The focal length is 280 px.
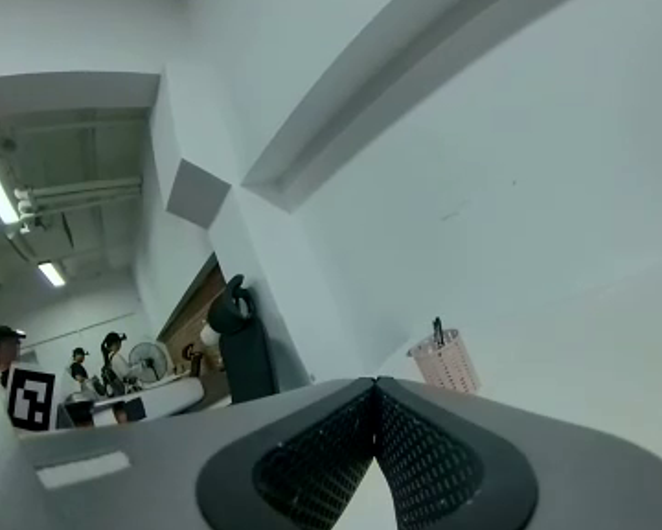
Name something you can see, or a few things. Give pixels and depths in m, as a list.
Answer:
- pen holder [447,365]: 0.386 m

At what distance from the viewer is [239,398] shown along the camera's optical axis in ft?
3.277

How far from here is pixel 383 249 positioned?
802 millimetres

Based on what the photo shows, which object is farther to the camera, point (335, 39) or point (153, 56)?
point (153, 56)

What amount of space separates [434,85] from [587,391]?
2.205 ft

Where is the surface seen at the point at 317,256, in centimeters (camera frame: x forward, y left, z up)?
(104.2, 5.2, 3.1)

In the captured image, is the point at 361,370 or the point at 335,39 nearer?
the point at 335,39

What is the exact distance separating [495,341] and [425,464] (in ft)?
1.770

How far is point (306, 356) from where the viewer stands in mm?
932

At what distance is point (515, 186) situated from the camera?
48.8 centimetres

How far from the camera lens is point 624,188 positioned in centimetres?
32.8

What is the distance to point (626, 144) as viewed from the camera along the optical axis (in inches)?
11.92

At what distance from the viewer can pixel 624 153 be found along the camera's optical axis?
0.310m

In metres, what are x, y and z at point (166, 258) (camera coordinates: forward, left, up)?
(2.510, 1.551, 0.044)

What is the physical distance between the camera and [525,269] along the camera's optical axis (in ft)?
1.697

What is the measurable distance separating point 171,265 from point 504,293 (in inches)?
101.64

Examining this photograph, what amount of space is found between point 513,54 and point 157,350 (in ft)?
18.776

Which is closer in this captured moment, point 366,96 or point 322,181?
point 366,96
